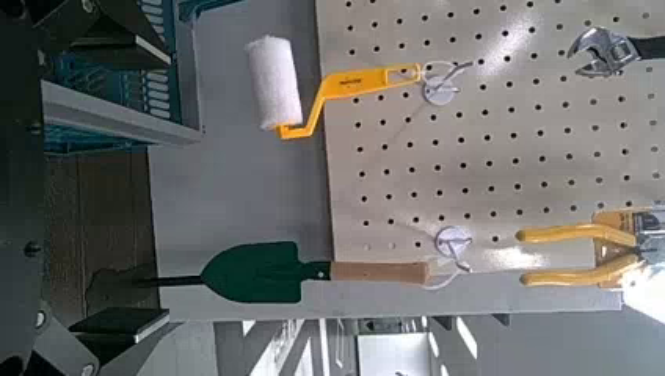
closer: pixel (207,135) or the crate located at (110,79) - The crate located at (110,79)
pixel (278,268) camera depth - 31.8 centimeters
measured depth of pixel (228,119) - 46.0 centimeters
